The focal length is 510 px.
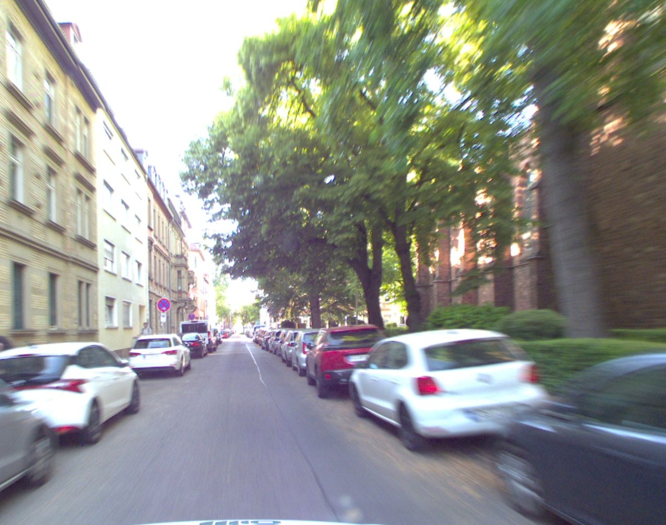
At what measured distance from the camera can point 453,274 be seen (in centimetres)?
4632

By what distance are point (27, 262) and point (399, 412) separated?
1253cm

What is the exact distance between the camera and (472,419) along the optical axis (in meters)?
6.29

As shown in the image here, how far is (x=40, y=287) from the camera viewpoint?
14.9 meters

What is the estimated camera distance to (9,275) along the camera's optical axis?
12676mm

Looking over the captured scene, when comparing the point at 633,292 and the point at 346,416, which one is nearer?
the point at 346,416

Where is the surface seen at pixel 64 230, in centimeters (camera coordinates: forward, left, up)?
(1704, 965, 121)

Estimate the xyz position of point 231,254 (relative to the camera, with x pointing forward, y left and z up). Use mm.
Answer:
(29309, 6122, 442)

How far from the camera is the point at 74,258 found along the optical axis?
58.4ft

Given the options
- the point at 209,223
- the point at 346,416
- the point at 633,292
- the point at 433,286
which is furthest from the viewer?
the point at 433,286

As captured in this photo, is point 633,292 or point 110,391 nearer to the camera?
point 110,391

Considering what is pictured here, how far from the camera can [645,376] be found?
3.34 m

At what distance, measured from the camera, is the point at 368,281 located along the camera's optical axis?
27.9 m

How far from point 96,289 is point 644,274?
2029 cm

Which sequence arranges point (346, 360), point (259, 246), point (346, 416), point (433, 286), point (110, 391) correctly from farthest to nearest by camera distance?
point (433, 286)
point (259, 246)
point (346, 360)
point (346, 416)
point (110, 391)

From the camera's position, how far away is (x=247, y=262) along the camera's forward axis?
28.2 metres

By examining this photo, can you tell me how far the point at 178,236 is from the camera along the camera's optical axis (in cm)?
5284

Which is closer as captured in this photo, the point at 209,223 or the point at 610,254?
the point at 610,254

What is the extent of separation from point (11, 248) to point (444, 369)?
485 inches

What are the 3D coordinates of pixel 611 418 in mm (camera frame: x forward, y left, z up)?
(3554, -1705, -997)

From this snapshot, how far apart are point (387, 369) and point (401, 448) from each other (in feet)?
3.77

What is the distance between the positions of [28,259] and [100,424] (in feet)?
31.8

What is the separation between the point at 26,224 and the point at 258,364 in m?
10.9
